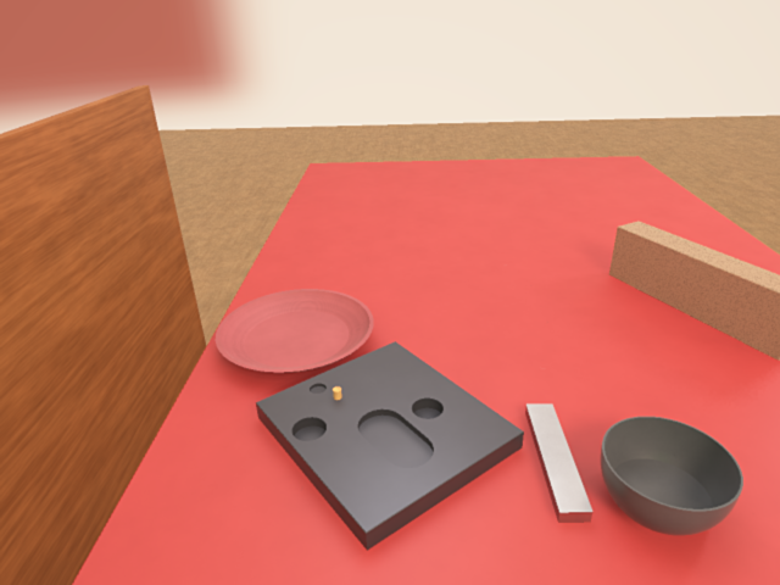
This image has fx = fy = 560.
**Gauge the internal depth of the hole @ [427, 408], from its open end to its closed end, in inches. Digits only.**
0.4

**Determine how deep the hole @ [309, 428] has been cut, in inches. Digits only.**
0.4

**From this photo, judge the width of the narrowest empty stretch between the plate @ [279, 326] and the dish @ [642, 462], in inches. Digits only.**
9.2

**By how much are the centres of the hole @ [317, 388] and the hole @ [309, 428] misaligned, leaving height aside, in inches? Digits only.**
2.0

